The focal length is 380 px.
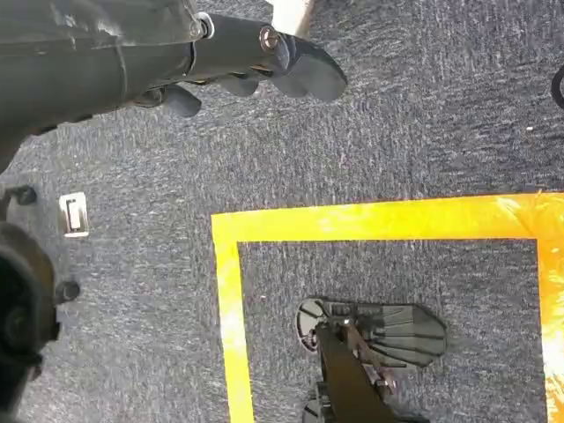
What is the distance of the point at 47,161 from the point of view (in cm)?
101.3

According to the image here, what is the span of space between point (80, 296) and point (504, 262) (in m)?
0.990

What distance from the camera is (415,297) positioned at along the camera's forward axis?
1.873 ft

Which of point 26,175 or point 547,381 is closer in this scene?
point 547,381

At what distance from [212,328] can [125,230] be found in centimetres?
32.0

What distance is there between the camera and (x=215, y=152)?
0.729 metres

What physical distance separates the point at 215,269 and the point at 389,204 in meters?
0.366

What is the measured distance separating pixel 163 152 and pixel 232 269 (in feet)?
0.958

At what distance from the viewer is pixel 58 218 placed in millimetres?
1014

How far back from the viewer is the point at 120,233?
887 mm

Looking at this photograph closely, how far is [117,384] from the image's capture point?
3.133 ft

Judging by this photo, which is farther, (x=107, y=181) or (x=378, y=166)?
(x=107, y=181)

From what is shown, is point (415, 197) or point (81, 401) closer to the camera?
point (415, 197)

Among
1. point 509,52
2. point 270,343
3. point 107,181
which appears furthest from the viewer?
point 107,181

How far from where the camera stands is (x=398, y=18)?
0.556m

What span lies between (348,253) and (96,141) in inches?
26.69

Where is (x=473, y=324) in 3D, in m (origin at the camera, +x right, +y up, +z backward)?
(0.261, -0.156, -0.535)

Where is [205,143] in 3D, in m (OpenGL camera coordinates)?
(-0.152, 0.135, -0.738)

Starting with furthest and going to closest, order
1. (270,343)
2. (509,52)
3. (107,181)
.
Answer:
1. (107,181)
2. (270,343)
3. (509,52)

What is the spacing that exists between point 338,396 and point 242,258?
398 millimetres

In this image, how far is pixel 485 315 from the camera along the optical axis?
528 mm

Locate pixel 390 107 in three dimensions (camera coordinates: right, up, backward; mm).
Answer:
(158, 152, -569)

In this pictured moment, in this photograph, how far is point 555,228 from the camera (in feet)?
1.591
